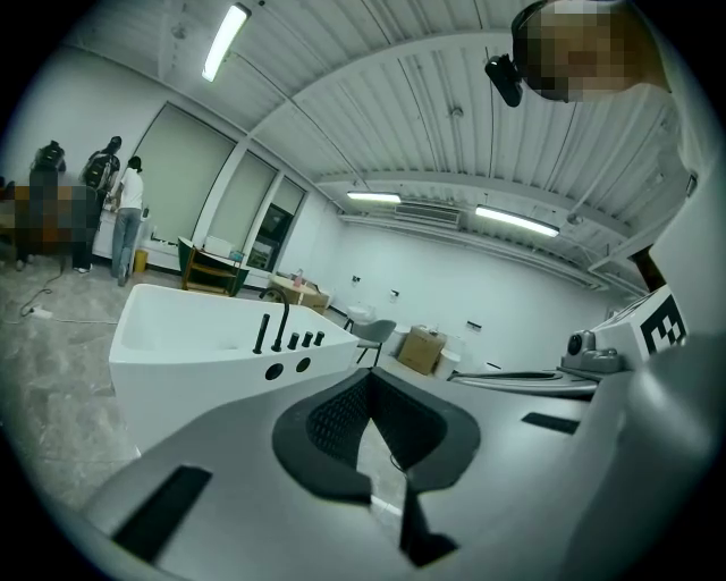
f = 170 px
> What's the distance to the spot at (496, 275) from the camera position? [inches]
Roughly 109.7 in
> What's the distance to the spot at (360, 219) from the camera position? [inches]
Roughly 156.7 in
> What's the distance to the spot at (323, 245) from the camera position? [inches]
Roughly 172.6 in
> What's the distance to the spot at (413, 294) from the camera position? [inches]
Roughly 138.2 in
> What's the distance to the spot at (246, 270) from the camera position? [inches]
Roughly 95.8 in
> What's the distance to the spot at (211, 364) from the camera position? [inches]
Roughly 18.6 in
